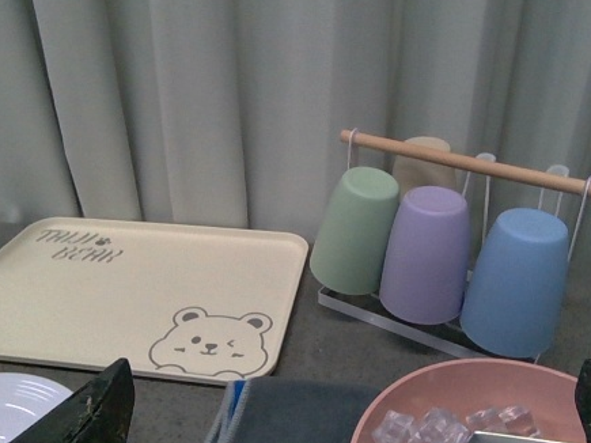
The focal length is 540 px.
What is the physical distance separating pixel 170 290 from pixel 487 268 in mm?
355

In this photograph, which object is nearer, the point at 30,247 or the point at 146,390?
the point at 146,390

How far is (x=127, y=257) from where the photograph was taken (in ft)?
2.234

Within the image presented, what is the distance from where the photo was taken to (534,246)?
0.400 m

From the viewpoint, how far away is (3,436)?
1.389 ft

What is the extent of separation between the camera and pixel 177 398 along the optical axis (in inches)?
18.67

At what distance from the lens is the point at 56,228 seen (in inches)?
29.47

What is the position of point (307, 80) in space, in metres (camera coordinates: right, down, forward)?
(0.014, -0.157, 0.617)

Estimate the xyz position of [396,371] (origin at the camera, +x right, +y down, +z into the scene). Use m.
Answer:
(0.095, 0.143, 0.505)

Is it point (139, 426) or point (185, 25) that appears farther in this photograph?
point (185, 25)

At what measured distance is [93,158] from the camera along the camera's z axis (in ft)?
2.242

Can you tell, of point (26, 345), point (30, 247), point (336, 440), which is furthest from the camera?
point (30, 247)

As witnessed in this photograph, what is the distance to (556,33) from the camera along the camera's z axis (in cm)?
58.8

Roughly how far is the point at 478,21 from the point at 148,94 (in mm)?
382

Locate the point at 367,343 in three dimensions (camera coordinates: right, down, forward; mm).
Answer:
(73, 123, 542)

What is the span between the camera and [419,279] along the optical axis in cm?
46.2

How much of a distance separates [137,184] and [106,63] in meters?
0.164

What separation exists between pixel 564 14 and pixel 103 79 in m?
0.512

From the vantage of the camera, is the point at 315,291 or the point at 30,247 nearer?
the point at 315,291

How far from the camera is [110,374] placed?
91 mm

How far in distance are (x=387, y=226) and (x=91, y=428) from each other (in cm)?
42.1

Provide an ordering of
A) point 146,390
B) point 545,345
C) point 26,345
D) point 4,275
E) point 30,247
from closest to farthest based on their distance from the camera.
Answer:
point 545,345
point 146,390
point 26,345
point 4,275
point 30,247

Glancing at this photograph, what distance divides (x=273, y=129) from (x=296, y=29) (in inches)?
4.75
